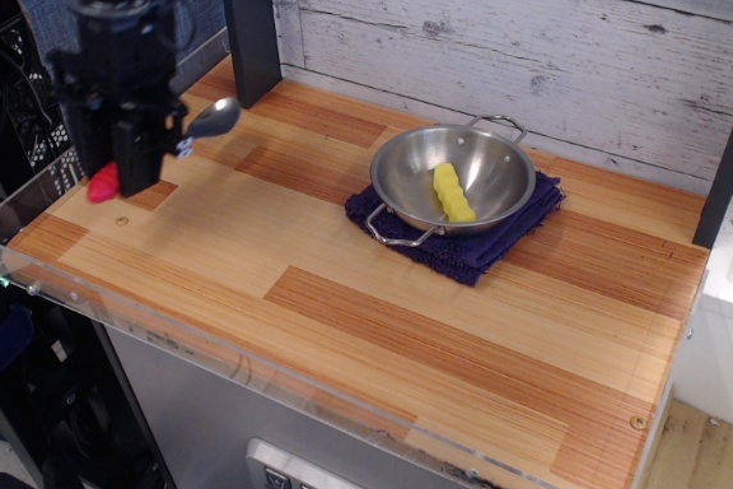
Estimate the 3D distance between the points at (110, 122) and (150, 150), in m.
0.029
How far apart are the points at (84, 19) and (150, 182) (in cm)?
10.0
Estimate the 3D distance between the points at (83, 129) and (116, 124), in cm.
3.1
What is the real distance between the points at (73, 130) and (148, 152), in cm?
4.9
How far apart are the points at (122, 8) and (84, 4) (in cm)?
1.9
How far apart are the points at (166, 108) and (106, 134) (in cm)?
7.1
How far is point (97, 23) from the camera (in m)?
0.399
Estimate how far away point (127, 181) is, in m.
0.440
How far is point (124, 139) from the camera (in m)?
0.424
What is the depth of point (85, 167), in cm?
45.6
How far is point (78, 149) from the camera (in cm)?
45.1
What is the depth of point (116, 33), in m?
0.398
